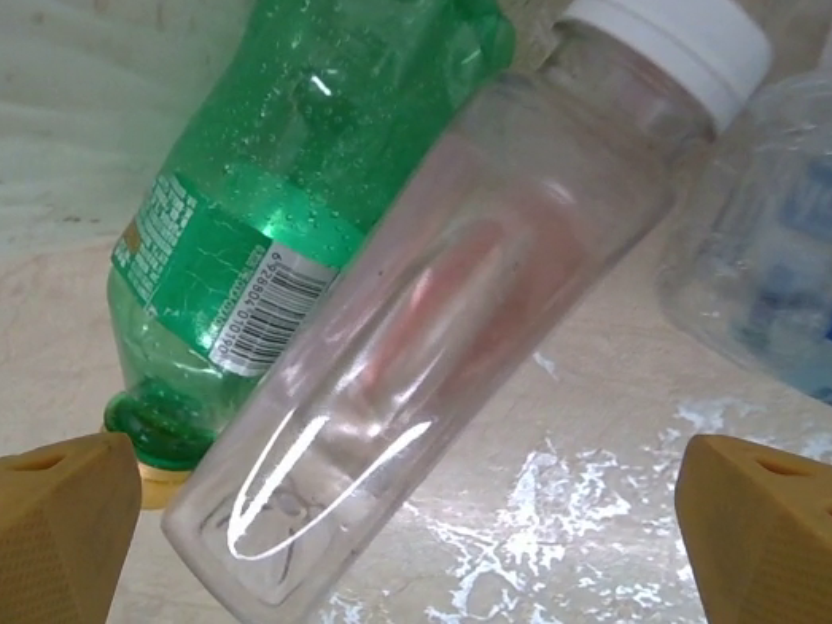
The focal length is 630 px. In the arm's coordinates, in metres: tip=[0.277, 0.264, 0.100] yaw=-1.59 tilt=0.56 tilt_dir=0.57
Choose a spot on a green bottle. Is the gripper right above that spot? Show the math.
Green bottle: at (296, 163)
Going straight down, the gripper lands at: (456, 414)
Offset right in the picture ≈ -0.036 m
Offset up in the picture ≈ 0.050 m
Picture right, in the arm's axes = (cos(yaw), sin(yaw)) = (cos(-1.59), sin(-1.59)) = (-0.019, -1.000)
Picture up, in the arm's axes = (-sin(yaw), cos(yaw)) = (1.000, -0.019)
Move = offset right * picture right + offset up * picture up = -0.036 * (-0.019, -1.000) + 0.050 * (1.000, -0.019) = (0.051, 0.035) m
Target = tip + move = (0.277, 0.264) + (0.051, 0.035) = (0.328, 0.299) m
Distance to move = sqrt(0.051^2 + 0.035^2) = 0.062 m
Lined up (within 0.02 m)? 0.062 >= 0.02, so no
